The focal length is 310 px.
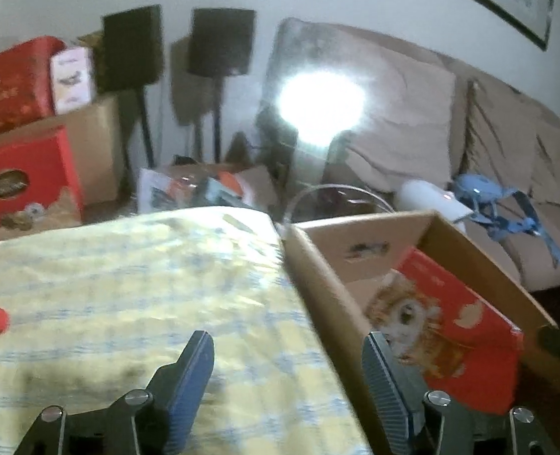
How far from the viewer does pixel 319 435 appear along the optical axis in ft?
0.583

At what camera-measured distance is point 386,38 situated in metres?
0.956

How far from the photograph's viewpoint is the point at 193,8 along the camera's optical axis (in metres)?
0.837

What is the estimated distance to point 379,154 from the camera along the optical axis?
863mm

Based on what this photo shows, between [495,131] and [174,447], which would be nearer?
[174,447]

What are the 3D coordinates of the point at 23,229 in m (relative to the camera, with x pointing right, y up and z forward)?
(-0.641, 0.015, 0.572)

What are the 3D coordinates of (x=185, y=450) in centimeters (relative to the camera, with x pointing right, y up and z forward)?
(-6.7, -15.0, 16.2)

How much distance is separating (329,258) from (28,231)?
0.722 metres

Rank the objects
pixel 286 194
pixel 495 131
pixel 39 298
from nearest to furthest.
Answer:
pixel 39 298 → pixel 286 194 → pixel 495 131

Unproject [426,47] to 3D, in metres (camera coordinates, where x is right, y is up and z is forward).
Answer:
(0.639, 0.823, 1.089)

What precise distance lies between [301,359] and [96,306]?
20.1 centimetres

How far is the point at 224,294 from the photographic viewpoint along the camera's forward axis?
28.5 centimetres

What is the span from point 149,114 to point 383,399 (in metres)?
1.165

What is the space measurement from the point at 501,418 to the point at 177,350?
0.767 feet

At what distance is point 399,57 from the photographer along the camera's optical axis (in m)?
0.879

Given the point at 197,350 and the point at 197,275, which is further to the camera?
the point at 197,275

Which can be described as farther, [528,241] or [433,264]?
[528,241]

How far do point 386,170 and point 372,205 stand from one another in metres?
0.419

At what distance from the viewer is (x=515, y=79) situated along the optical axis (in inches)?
49.25

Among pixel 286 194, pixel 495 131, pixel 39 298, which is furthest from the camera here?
pixel 495 131

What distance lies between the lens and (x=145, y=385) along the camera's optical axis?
0.199m

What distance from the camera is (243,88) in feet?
3.468

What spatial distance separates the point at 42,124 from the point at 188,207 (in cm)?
43.7
